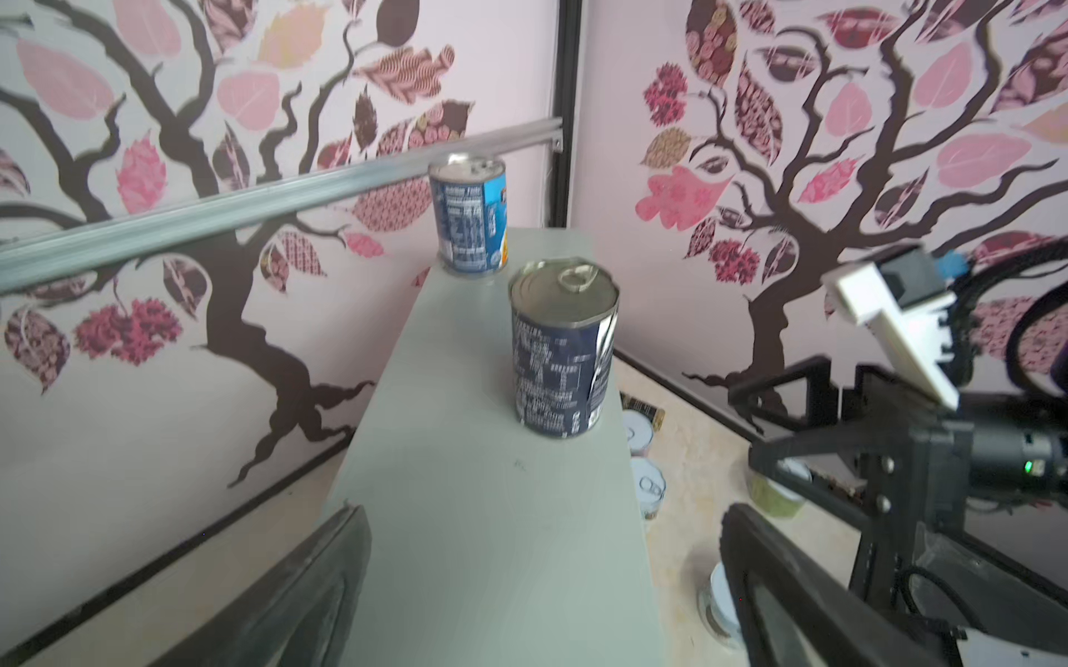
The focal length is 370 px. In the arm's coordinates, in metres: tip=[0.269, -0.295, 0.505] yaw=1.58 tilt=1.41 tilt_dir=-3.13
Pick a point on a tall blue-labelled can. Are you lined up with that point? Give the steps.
Tall blue-labelled can: at (469, 188)
Where the gripper would land if lowered straight down: below the image
Offset right in the image: about -0.070 m
Offset up in the image: about 0.337 m
Image right, in the arm's axes = (cos(yaw), sin(yaw)) = (cos(1.58), sin(1.58)) = (-0.009, 1.000)
Image up, in the arm's axes = (-sin(yaw), cos(yaw)) = (-1.000, -0.009)
Move = offset right * image right + offset up * image up = -0.070 * (-0.009, 1.000) + 0.337 * (-1.000, -0.009) = (-0.336, -0.073) m
Goal = tip + move = (0.269, -0.295) + (-0.336, -0.073) = (-0.067, -0.368) m
Distance to move = sqrt((-0.336)^2 + (-0.073)^2) = 0.344 m
Lined up (within 0.02 m)? 0.344 >= 0.02, so no
